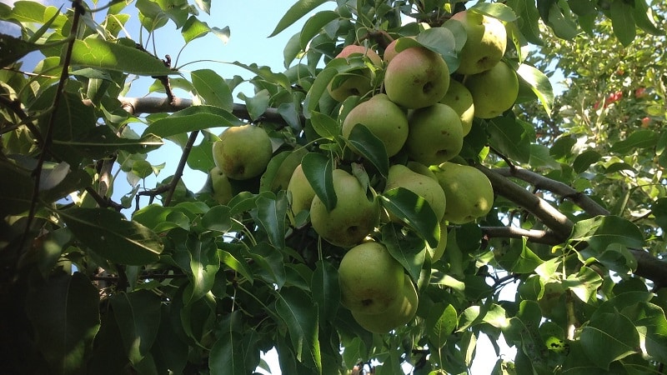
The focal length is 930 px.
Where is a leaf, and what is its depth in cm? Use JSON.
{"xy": [113, 236], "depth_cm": 74.8}
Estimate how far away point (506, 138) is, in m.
1.077
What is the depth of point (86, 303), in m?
0.766
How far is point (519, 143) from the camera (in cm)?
107.3
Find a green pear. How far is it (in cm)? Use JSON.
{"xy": [345, 212], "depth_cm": 84.5}
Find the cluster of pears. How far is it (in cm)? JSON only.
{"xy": [429, 151], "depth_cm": 91.9}
